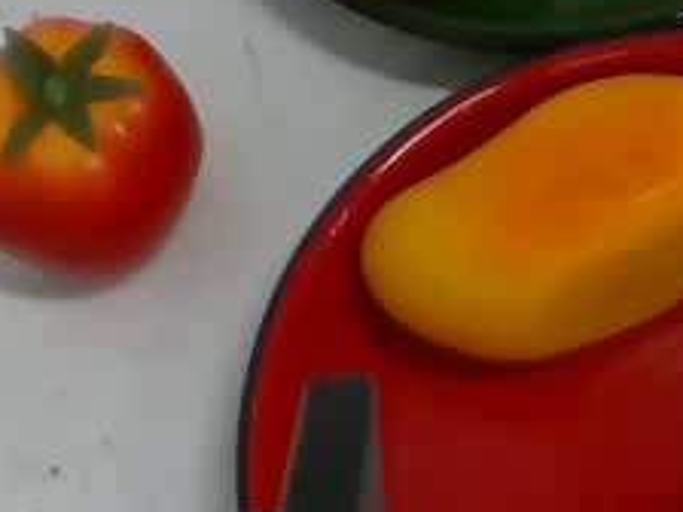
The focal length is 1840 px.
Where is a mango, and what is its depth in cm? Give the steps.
Location: (593, 214)
Opposite edges: (518, 120), (645, 318)
Size in pixels = sqrt((645 - 518)**2 + (318 - 120)**2) = 235 px
Physical size ~ 6.5 cm
Distance from the camera = focal length * physical size / size in pixels = 1840 * 6.5 / 235 = 50.9 cm
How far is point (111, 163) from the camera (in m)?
0.510
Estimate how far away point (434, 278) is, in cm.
49.5
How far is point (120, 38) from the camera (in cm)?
52.5
